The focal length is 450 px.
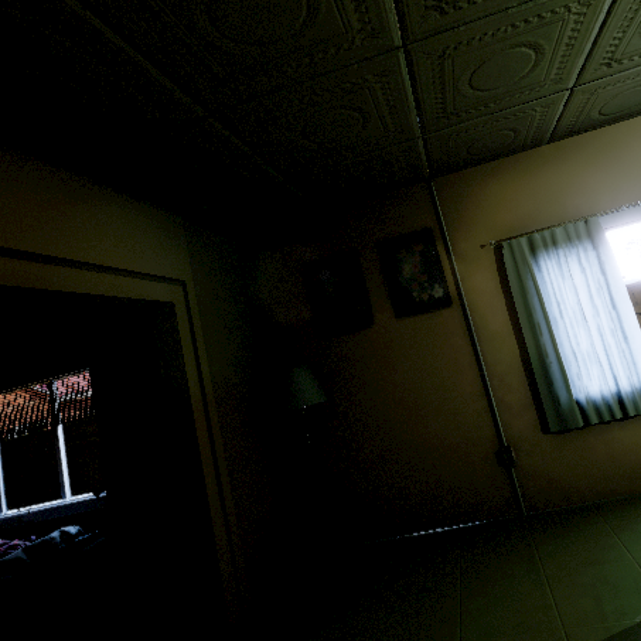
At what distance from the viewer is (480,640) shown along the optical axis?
7.57ft

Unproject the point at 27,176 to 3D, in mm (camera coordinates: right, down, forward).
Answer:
(-1376, -700, 2268)

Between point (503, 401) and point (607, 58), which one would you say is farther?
point (503, 401)

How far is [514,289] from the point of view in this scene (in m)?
3.50

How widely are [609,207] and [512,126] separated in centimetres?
110

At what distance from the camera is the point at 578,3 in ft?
6.06

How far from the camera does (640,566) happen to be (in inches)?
96.3

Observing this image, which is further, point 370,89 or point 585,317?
point 585,317

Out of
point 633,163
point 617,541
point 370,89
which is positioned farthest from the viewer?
point 633,163

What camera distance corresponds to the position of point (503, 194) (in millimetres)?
3586

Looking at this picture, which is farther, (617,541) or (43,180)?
(617,541)

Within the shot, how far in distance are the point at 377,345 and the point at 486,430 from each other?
1112 millimetres

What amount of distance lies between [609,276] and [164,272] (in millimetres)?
3273

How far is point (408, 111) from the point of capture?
8.34 ft

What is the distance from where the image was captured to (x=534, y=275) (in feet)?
11.3

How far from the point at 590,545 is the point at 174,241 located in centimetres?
339

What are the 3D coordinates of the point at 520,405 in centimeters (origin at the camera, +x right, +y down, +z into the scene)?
(160, 67, 353)

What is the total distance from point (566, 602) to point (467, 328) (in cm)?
190

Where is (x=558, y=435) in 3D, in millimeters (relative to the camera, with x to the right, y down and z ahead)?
(1864, 884, 3442)

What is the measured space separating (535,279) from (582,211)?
0.68 m

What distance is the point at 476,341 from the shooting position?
3.61 meters

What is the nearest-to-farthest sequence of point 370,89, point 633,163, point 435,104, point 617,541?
point 370,89 → point 435,104 → point 617,541 → point 633,163

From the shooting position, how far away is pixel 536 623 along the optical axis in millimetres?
2289
